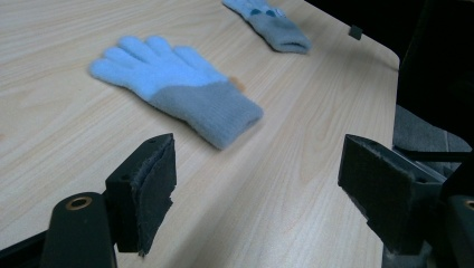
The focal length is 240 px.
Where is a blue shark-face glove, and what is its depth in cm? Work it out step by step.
Pixel: (164, 72)
Edge pixels: (116, 47), (252, 125)
Apparent size = √((252 − 116)² + (125 − 47)²) = 157 px
True size ≈ 13.1 cm
Distance = focal length × true size ÷ apparent size = 240 × 13.1 ÷ 157 = 20.0 cm
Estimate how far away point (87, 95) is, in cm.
17.1
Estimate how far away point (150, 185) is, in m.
0.075
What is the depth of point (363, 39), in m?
0.397
